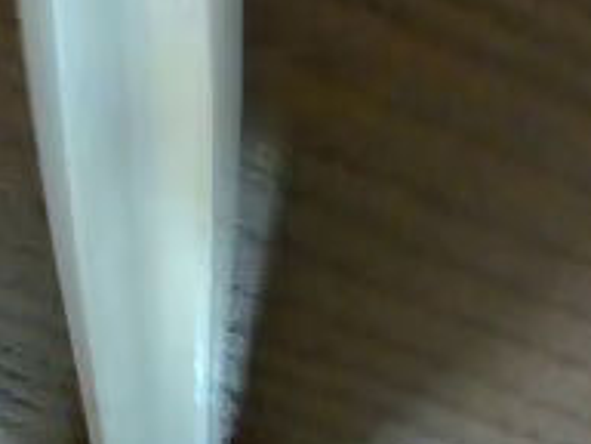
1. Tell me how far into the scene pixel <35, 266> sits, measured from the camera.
Pixel <35, 266> has a depth from the camera of 7.7 centimeters.
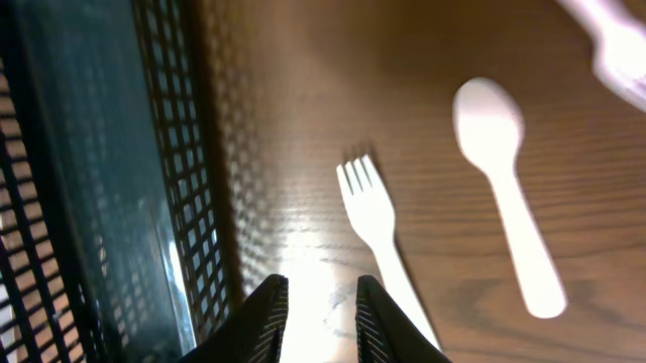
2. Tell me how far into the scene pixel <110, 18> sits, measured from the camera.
Pixel <110, 18> has a depth from the camera of 18.6 centimeters.
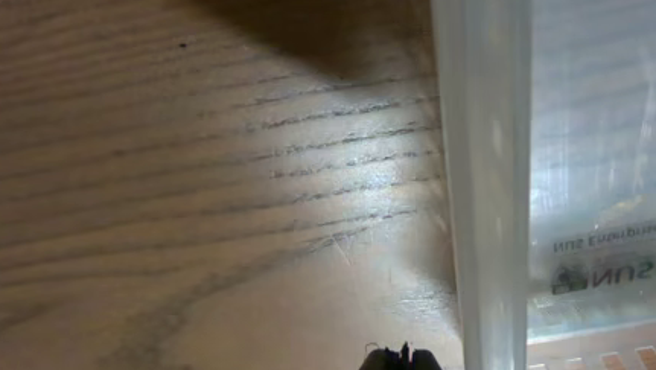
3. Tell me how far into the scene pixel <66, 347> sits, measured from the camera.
Pixel <66, 347> has a depth from the camera of 18.4 centimeters.
